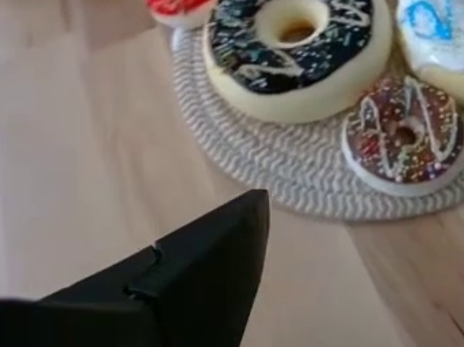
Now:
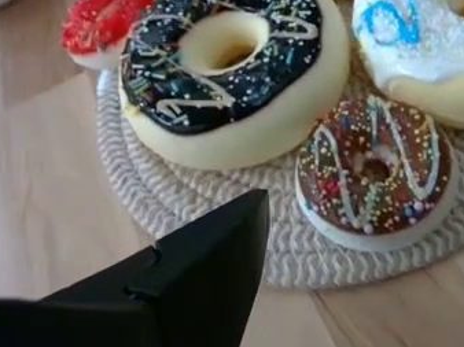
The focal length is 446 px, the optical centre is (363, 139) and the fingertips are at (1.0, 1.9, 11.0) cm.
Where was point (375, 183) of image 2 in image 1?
[405, 145]
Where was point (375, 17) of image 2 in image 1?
[417, 13]
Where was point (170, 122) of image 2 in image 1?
[249, 83]
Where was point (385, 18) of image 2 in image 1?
[425, 16]
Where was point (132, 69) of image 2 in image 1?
[218, 36]
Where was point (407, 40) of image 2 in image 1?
[441, 36]
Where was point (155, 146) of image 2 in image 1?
[233, 100]
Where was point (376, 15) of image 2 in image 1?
[418, 12]
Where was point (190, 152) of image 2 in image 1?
[262, 108]
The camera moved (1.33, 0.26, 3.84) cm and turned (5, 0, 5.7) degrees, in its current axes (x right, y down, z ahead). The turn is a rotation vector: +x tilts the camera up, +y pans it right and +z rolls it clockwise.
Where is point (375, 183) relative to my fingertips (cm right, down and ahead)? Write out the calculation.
Same point in image 1: (405, 145)
Lens distortion: small
Corrected for the turn = (405, 145) rotated by (-5, 0, -5.7) degrees = (408, 180)
Disparity in x = 408 - 375 = 33 px
Pixels from centre = 408 - 363 = 45 px
Depth = (focal length × move right - pixels from centre × move ahead) / disparity = (446 × 1.33 - 45 × 3.84) / 33 = (593.18 - 172.8) / 33 = 420.38 / 33 = 12.7 cm
Right of the camera = (x - centre x) × depth / focal length = (375 - 363) × 12.7 / 446 = 0.3 cm
Down from the camera = (y - centre y) × depth / focal length = (183 - 139) × 12.7 / 446 = 1.3 cm
From the fingertips = (right, down, depth) - fingertips = (0.3, 1.3, 12.7) - (1.0, 1.9, 11.0) = (-0.7, -0.6, 1.7) cm
Between the fingers? no
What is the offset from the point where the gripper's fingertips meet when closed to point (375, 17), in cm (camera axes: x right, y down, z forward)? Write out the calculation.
Same point in image 1: (417, 13)
Lens distortion: small
Corrected for the turn = (417, 13) rotated by (-5, 0, -5.7) degrees = (405, 49)
Disparity in y = 49 - 17 = 32 px
Pixels from centre = 49 - 139 = -90 px
Depth = (focal length × move down - pixels from centre × move ahead) / disparity = (446 × 0.26 - (-90) × 3.84) / 32 = (115.96 - (-345.6)) / 32 = 461.56 / 32 = 14.4 cm
Right of the camera = (x - centre x) × depth / focal length = (375 - 363) × 14.4 / 446 = 0.4 cm
Down from the camera = (y - centre y) × depth / focal length = (17 - 139) × 14.4 / 446 = -3.9 cm
From the fingertips = (right, down, depth) - fingertips = (0.4, -3.9, 14.4) - (1.0, 1.9, 11.0) = (-0.6, -5.8, 3.4) cm
Between the fingers? no
